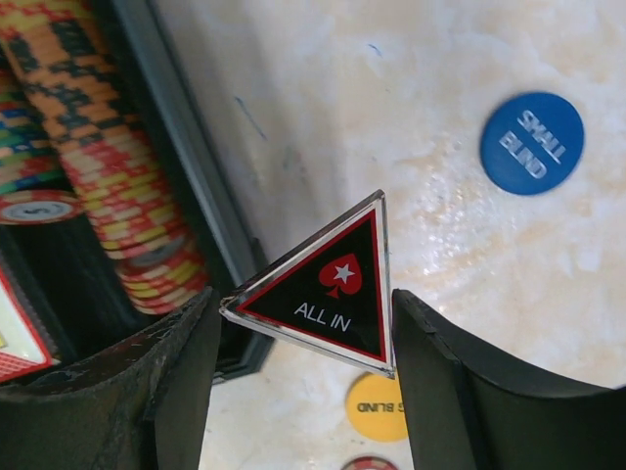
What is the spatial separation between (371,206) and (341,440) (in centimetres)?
17.5

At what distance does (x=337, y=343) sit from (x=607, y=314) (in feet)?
0.560

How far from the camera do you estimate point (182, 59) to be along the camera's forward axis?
199 millimetres

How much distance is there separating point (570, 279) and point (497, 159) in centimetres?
7.8

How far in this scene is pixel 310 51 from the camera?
0.196 meters

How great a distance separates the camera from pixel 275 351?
23.6 cm

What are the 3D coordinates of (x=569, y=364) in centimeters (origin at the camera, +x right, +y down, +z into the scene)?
(14.4, 7.3, 23.2)

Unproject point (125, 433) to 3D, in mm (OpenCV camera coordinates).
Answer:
(-31, 32, 69)

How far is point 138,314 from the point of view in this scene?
209 mm

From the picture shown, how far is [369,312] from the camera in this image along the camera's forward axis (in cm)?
14.2

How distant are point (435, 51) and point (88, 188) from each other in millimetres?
162

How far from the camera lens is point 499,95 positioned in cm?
19.7

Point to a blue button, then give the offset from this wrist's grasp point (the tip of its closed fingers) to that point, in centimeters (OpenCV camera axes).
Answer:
[531,143], offset (10.5, -6.5, 5.0)

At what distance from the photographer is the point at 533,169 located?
0.202 m

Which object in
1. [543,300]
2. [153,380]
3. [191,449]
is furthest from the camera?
[543,300]

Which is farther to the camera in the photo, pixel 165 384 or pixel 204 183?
pixel 204 183

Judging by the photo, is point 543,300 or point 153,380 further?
point 543,300

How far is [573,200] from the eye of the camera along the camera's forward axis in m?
0.208
